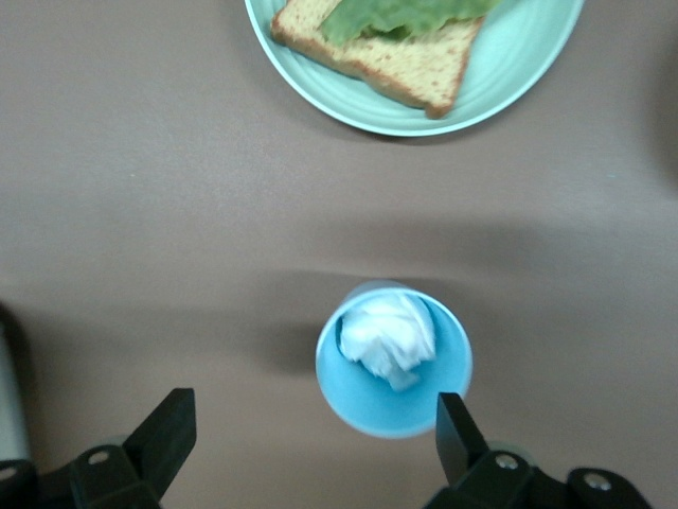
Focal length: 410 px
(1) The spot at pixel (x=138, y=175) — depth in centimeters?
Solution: 27.4 cm
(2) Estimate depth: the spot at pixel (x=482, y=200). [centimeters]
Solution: 27.4 cm
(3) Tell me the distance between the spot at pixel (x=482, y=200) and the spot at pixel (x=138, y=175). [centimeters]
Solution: 23.1 cm
